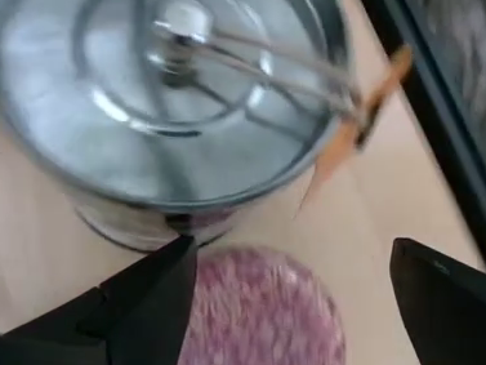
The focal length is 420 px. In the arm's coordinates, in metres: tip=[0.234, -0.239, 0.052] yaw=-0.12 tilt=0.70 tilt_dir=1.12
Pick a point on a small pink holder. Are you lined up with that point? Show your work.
Small pink holder: at (257, 332)
Spot straight below the gripper: (265, 266)
Gap right in the picture ≈ -0.002 m
Gap up in the picture ≈ -0.019 m
Picture right, in the arm's axes = (cos(yaw), sin(yaw)) = (cos(-0.12), sin(-0.12)) = (0.993, -0.120)
Picture up, in the arm's axes = (-sin(yaw), cos(yaw)) = (0.120, 0.993)
Move = gap right * picture right + gap up * picture up = -0.002 * (0.993, -0.120) + (-0.019) * (0.120, 0.993) = (-0.004, -0.019) m
Target = tip + move = (0.234, -0.239) + (-0.004, -0.019) = (0.230, -0.258) m
Length of the move = sqrt((-0.004)^2 + (-0.019)^2) = 0.019 m
Lined up (within 0.02 m)? 0.019 < 0.02, so yes
